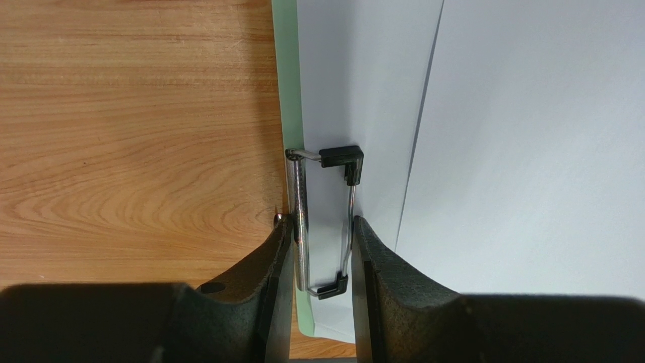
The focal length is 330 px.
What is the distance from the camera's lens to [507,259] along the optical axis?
181 millimetres

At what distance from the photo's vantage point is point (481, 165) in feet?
0.45

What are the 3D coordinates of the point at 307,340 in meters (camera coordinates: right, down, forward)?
(-0.014, 0.114, 0.238)

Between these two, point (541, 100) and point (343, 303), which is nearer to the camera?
point (541, 100)

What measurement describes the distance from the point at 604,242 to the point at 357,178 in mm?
148

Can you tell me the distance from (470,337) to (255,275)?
59mm

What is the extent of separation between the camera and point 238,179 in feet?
0.44

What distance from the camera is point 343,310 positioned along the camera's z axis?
19.3cm

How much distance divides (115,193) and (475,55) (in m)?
0.15

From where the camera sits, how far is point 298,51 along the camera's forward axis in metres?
0.10

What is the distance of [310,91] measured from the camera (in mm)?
110

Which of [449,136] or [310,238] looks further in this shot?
[310,238]

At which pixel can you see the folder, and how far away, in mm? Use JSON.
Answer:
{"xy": [286, 91], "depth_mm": 110}

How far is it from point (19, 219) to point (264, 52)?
0.442 feet

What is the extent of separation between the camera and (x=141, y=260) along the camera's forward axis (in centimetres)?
16.5

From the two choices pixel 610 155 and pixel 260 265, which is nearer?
pixel 260 265

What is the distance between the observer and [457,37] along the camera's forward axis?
100 millimetres

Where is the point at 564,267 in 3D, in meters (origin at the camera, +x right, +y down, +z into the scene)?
(0.139, 0.048, 0.189)
